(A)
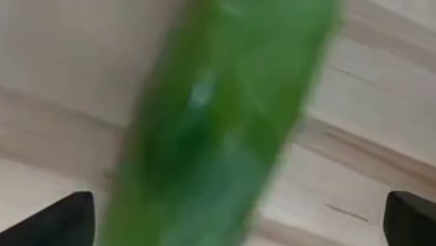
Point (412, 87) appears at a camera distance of one hundred sixty-seven millimetres.
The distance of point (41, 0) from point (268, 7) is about seventy-two millimetres.
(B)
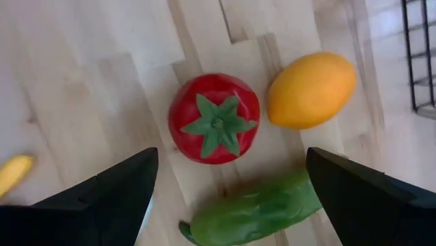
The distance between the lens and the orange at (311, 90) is one hundred sixty-eight millimetres.
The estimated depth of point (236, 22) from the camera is two hundred millimetres.
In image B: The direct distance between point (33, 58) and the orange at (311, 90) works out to two hundred twenty millimetres.
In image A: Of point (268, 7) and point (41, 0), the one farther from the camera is point (41, 0).
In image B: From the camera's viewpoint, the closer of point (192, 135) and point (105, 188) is point (105, 188).
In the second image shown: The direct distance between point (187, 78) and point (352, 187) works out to one hundred fifty-three millimetres.
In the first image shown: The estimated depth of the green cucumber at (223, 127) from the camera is one hundred twenty-six millimetres.
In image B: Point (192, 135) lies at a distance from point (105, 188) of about eighty-four millimetres.
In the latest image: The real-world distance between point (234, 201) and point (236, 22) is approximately one hundred fifty-nine millimetres.
